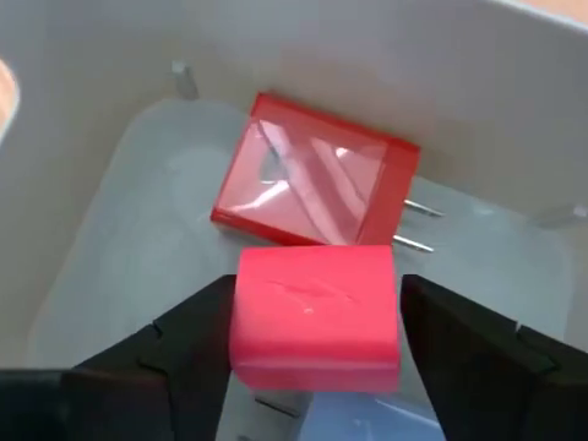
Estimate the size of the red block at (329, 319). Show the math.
Real size ≈ 3.7 cm
Edges: (232, 319), (397, 319)
Apparent size = 397 - 232 = 165 px
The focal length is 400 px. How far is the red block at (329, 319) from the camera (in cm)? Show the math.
Distance from the camera = focal length * real size / apparent size = 400 * 3.7 / 165 = 9.0 cm
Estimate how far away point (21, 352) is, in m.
0.139
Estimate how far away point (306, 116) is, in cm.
13.5
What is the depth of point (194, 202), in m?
0.152
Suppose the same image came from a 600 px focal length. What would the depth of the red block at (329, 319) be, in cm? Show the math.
Distance from the camera = focal length * real size / apparent size = 600 * 3.7 / 165 = 13.5 cm
